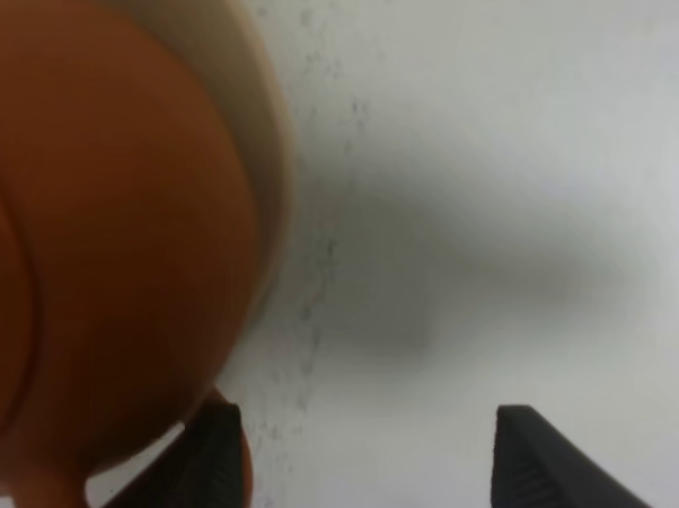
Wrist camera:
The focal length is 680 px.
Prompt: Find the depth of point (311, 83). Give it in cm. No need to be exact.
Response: about 15 centimeters

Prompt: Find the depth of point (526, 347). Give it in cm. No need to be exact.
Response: about 16 centimeters

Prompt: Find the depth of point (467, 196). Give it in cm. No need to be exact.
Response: about 15 centimeters

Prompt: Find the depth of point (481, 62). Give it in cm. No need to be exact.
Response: about 14 centimeters

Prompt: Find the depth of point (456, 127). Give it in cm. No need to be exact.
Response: about 15 centimeters

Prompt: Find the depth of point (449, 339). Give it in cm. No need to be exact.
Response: about 16 centimeters

